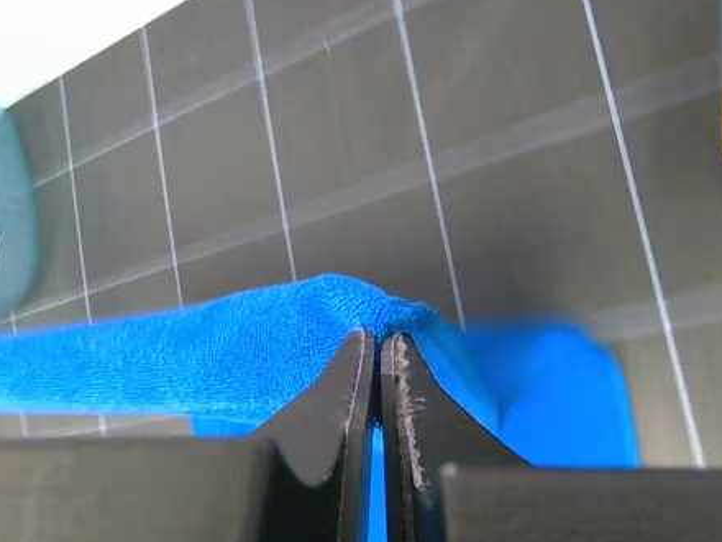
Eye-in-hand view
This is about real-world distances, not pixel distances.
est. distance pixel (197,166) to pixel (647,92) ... 30.5 cm
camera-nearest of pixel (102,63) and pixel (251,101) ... pixel (251,101)
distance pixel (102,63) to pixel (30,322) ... 23.0 cm
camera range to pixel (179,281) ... 47.5 cm
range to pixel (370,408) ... 10.0 cm
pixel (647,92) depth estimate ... 31.3 cm
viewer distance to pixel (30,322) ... 56.6 cm
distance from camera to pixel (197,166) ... 47.1 cm
